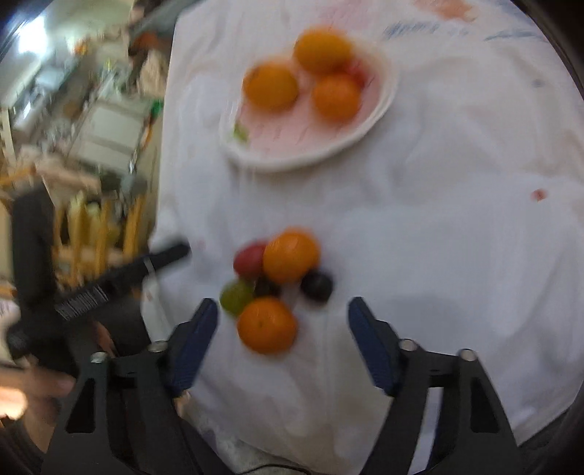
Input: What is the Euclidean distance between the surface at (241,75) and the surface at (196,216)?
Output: 8.5 inches.
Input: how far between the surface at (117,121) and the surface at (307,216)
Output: 107.2 inches.
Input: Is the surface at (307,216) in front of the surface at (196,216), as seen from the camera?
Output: Yep.
